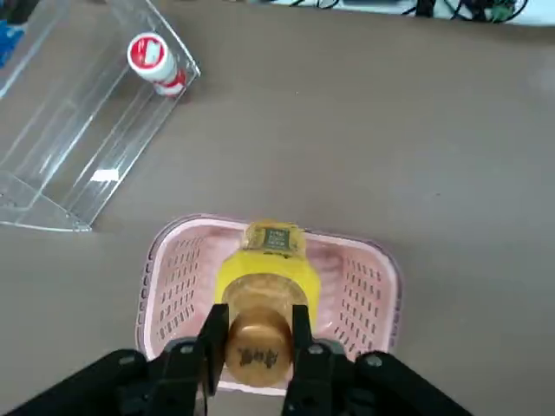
what depth is pixel (514, 235) at
Report lengths in centimetres. Roughly is fine. Digits only. -> 58
Which one is closer up, the yellow drink at pixel (262, 285) or the pink basket at pixel (368, 285)? -> yellow drink
Is it pixel (16, 374) or pixel (266, 242) that's farther from the camera? -> pixel (16, 374)
From the camera's point of view, is pixel (281, 297) or pixel (303, 227) farther away? -> pixel (303, 227)
What distance is pixel (122, 330) from the camera at? Report lengths in centimetres. Roughly is fine. Digits only. -> 55
How far is pixel (363, 176) from me, looking through this camera? Report lengths in centimetres. Roughly is fine. Digits only. -> 57
What is the distance between the pink basket at pixel (368, 285) and pixel (266, 242), measured point to point? Report lengths in centimetres. Roughly is fine. Digits only. -> 28
